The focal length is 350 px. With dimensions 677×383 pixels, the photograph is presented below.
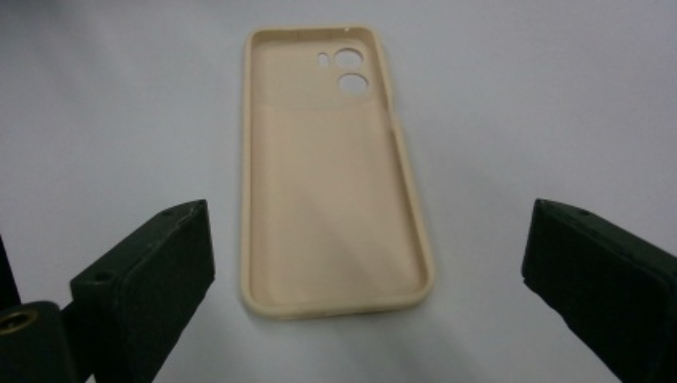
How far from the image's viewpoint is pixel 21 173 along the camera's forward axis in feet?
0.53

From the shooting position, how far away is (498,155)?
18.7 cm

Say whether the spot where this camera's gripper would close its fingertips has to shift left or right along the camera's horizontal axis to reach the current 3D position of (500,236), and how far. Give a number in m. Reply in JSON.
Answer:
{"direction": "right", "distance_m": 0.068}

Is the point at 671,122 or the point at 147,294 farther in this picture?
the point at 671,122

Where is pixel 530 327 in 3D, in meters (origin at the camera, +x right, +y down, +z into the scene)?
(0.081, 0.058, 0.145)

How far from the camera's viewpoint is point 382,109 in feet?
0.65

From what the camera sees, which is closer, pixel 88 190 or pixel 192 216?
pixel 192 216

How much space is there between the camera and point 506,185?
0.18 meters

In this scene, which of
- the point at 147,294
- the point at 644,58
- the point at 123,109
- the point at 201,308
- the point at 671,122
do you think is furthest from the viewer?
the point at 644,58

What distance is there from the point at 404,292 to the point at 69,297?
136mm

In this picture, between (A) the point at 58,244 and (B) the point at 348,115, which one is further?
(B) the point at 348,115

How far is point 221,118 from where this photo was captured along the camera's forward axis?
7.28 inches

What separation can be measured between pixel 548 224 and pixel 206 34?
8.47 inches

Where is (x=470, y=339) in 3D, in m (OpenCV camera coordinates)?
(0.054, 0.061, 0.141)

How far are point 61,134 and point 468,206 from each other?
0.677 feet

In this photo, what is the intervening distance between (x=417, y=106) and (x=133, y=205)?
0.16m

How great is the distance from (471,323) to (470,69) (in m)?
0.15

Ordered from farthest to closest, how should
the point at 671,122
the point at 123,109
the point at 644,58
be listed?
1. the point at 644,58
2. the point at 671,122
3. the point at 123,109

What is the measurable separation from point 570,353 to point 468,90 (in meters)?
0.15

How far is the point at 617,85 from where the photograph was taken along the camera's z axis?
22.1 centimetres

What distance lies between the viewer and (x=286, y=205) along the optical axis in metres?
0.16

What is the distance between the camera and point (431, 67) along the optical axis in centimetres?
21.6

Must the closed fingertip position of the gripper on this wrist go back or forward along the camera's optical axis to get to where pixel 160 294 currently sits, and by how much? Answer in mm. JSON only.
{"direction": "back", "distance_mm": 44}

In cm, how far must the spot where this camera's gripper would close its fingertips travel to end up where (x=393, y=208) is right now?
5.8

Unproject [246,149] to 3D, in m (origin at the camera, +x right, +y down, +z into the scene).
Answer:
(-0.045, -0.021, 0.173)

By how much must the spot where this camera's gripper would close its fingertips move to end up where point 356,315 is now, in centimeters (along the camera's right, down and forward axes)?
(-0.1, 4.5, 3.0)

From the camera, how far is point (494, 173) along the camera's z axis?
0.594ft
